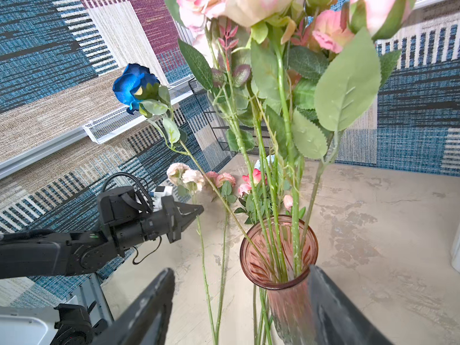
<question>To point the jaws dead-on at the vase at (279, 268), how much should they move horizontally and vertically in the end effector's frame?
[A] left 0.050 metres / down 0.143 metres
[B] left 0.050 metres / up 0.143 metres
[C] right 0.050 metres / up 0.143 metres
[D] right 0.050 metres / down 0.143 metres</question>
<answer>D</answer>
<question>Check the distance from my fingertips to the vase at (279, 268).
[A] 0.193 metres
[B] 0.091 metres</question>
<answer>A</answer>
